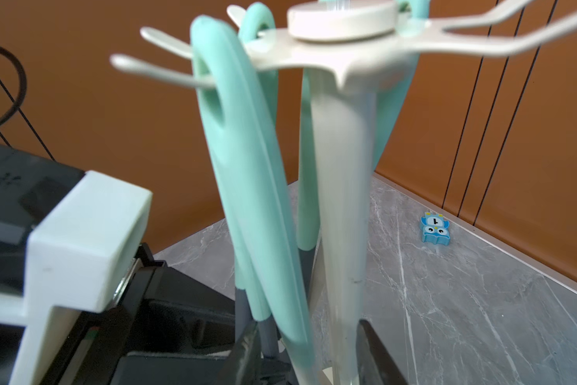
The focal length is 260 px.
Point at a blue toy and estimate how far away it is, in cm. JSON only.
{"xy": [434, 224], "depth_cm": 54.0}
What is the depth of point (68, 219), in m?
0.075
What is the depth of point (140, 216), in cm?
9.0
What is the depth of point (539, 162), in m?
0.447
